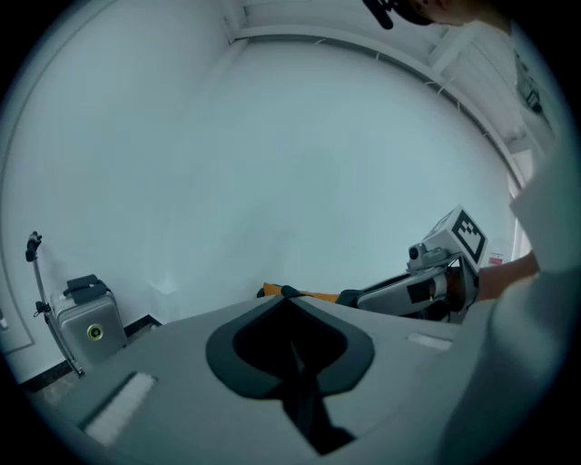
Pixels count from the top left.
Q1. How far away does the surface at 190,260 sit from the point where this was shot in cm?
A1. I'd say 82.5 cm.

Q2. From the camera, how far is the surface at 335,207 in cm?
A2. The depth is 74.9 cm.

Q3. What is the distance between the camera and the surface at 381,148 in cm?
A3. The camera is 71.2 cm from the surface at 381,148.

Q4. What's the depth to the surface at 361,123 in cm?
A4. It's roughly 71.1 cm from the lens.

